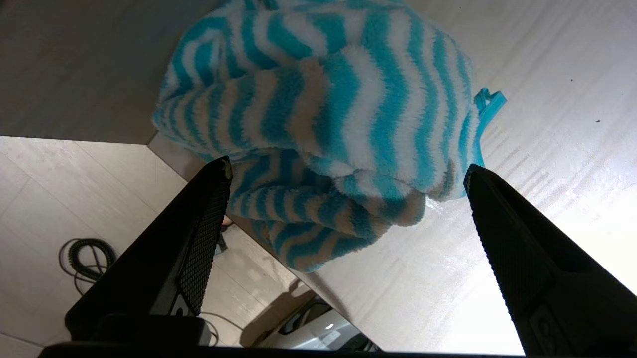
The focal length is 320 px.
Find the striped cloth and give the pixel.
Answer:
(323,129)

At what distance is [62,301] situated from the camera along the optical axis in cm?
114.8

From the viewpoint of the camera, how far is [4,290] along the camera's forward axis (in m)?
1.162

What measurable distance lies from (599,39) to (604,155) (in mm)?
88

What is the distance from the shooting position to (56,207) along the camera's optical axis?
108.3 centimetres

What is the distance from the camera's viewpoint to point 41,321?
3.836 feet

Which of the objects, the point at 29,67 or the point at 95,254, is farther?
the point at 95,254

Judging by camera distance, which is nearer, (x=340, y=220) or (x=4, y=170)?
(x=340, y=220)

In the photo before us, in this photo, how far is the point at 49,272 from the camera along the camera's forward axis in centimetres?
113.1

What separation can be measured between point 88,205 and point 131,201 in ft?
0.506

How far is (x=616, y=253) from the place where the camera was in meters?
0.255

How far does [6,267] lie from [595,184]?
5.396 ft

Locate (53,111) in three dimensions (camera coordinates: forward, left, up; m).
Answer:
(0.167, 0.140, 0.038)

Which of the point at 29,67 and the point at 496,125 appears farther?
the point at 496,125

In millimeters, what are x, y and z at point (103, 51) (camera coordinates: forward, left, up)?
(166, 113, 69)

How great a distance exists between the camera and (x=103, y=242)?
1.090 metres

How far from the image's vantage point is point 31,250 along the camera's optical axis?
1122 mm

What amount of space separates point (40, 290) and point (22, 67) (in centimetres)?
141.2
